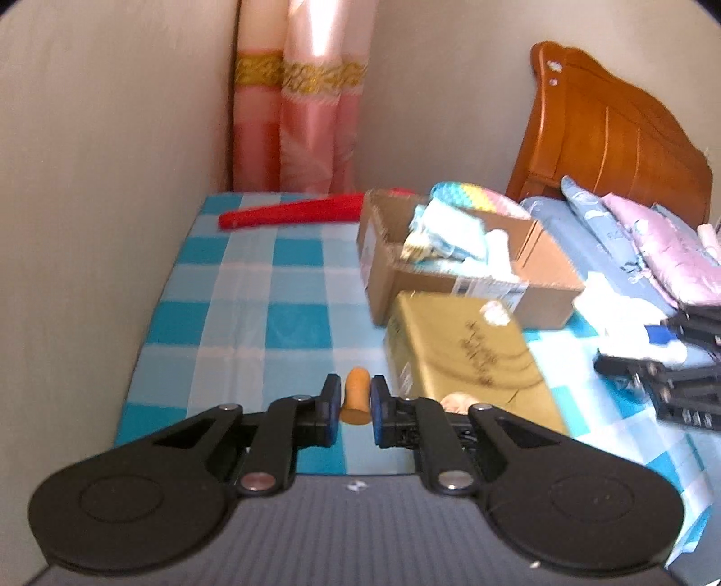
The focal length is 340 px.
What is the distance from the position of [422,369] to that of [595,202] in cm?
115.0

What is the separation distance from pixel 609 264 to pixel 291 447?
1.044 meters

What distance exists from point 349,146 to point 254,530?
669mm

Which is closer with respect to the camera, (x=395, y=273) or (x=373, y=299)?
(x=395, y=273)

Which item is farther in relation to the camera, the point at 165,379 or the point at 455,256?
the point at 455,256

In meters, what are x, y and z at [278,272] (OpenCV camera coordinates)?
(-0.082, -0.032, 0.341)

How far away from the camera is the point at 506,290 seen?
280 mm

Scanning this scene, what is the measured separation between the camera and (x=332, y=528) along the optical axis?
0.155 ft

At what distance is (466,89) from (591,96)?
527 mm

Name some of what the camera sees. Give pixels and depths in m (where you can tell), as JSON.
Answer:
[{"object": "small orange foam earplug", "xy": [355, 394], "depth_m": 0.147}, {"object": "gold tissue pack", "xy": [464, 356], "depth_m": 0.205}, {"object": "red folded fan", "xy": [293, 212], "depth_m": 0.415}, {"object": "wooden headboard", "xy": [599, 135], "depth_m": 0.943}, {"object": "pink curtain", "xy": [306, 113], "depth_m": 0.457}, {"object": "open cardboard box", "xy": [450, 266]}]

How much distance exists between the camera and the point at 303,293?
1.059 feet

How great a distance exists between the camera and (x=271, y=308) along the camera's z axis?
302mm

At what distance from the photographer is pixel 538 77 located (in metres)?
0.863

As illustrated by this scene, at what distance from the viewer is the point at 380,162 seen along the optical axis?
1142mm

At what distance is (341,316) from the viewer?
0.307 metres

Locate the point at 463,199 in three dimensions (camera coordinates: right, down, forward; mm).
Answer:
(185, -181, 549)

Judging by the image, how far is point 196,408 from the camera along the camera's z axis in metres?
0.214

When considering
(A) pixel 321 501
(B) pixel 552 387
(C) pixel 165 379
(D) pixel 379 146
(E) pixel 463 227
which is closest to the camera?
(A) pixel 321 501
